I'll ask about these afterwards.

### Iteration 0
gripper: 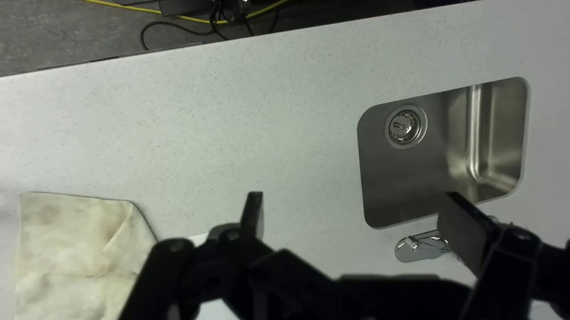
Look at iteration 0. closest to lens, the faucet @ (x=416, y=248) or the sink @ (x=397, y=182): The faucet.

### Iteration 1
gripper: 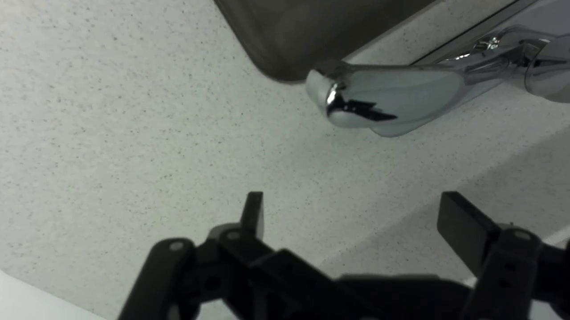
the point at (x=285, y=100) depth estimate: 27.9 cm.
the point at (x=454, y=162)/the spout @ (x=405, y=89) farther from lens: The point at (x=454, y=162).
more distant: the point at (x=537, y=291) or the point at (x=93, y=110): The point at (x=93, y=110).
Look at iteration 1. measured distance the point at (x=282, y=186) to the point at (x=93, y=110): 17.4 cm.
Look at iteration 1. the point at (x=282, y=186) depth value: 32.4 cm.
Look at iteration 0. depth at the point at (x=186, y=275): 9.9 cm.
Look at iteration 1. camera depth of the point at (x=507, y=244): 10.7 cm.
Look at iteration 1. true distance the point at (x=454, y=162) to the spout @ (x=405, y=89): 25.4 cm.
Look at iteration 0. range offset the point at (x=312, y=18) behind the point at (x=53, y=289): 78.5 cm.
